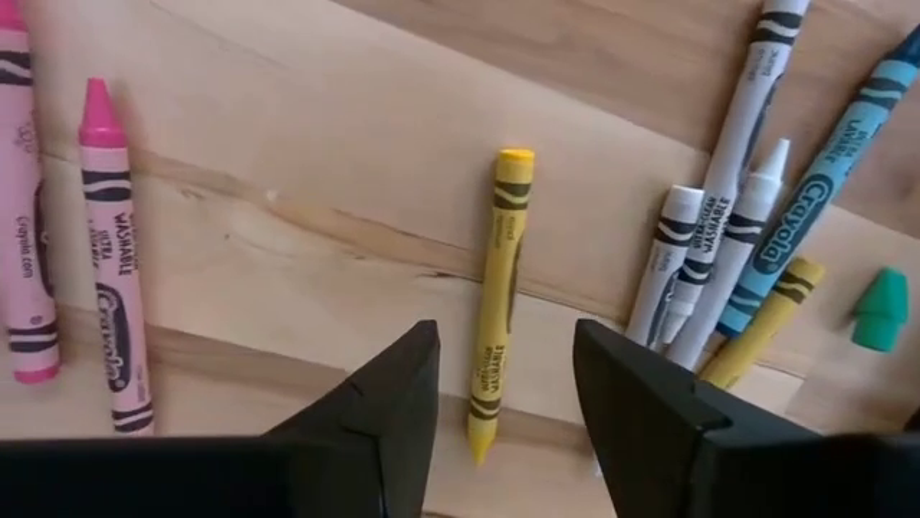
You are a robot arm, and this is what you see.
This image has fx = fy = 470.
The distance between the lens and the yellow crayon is 12 cm.
